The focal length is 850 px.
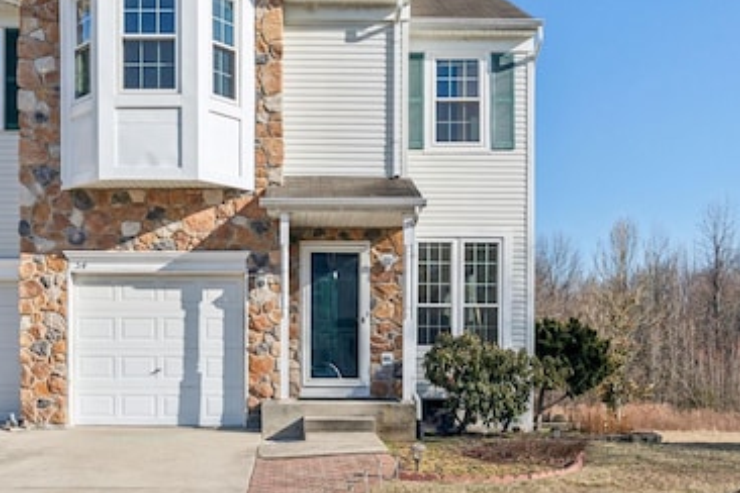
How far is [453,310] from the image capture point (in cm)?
1396

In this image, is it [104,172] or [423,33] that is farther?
[423,33]

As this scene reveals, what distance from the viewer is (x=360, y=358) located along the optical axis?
12.7m

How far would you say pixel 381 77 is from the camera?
13.0 meters

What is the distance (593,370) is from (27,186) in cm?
969

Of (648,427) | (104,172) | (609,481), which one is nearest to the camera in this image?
(609,481)

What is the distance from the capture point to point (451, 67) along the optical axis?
45.8 ft

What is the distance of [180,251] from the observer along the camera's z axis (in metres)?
12.1

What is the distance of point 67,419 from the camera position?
39.4 feet

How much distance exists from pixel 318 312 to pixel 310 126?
2840 millimetres

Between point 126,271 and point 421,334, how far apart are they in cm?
484

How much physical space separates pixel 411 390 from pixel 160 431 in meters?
3.59

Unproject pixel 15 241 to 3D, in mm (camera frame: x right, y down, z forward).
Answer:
(-5470, -74, 12752)

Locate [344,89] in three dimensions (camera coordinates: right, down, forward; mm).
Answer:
(-393, -2418, 12986)

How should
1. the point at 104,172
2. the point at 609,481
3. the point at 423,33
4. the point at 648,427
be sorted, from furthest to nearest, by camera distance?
the point at 648,427
the point at 423,33
the point at 104,172
the point at 609,481

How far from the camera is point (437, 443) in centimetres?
1166

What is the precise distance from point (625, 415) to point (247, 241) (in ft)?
32.6

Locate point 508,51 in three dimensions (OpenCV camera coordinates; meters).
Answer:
(2.25, -3.19, 13.90)

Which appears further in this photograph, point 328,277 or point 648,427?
point 648,427

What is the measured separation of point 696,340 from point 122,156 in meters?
26.2

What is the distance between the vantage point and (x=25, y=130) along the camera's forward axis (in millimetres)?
11860

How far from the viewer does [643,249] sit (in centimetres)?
3735

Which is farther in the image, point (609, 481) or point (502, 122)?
point (502, 122)
